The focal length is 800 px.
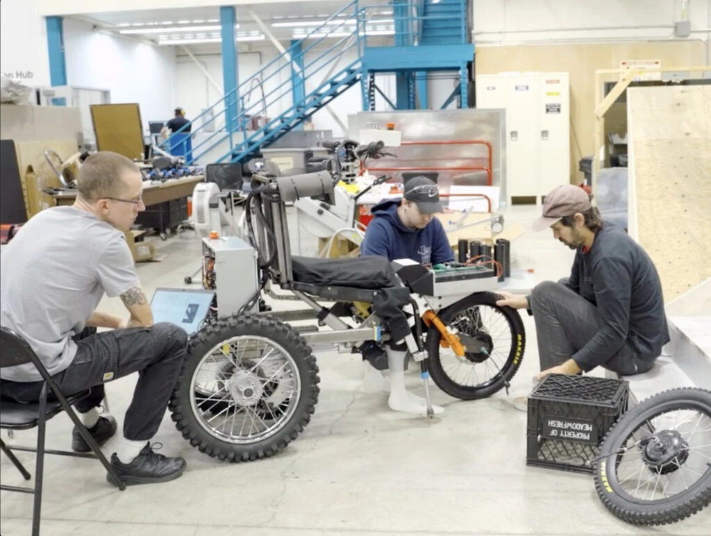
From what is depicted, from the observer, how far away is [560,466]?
3.07 metres

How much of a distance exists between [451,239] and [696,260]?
2432mm

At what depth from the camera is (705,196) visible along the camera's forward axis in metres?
4.95

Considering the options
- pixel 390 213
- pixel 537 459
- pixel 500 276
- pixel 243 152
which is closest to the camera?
pixel 537 459

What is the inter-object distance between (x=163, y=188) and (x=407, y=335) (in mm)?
5246

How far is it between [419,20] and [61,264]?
1101 centimetres

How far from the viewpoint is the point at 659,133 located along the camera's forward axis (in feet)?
17.3

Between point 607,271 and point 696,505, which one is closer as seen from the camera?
point 696,505

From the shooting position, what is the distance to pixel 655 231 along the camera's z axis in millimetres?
4836

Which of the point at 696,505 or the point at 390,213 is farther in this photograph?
the point at 390,213

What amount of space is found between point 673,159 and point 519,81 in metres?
7.33

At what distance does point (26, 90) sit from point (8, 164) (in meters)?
1.04

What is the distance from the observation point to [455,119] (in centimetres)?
913

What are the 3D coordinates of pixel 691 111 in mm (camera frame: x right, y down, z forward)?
(2258, -1051, 5371)

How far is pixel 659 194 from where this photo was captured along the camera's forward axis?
16.4 feet

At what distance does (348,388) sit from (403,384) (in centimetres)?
53

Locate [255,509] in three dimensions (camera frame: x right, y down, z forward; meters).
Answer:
(-0.36, 0.86, 2.86)

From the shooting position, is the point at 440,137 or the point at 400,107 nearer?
the point at 440,137

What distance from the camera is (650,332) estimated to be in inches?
130

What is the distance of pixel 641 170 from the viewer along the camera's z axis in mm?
5137

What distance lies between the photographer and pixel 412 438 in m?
3.44

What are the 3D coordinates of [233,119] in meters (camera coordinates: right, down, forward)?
(-2.10, -2.55, 13.77)

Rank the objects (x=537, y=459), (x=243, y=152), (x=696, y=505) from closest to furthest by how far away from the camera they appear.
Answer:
(x=696, y=505) → (x=537, y=459) → (x=243, y=152)
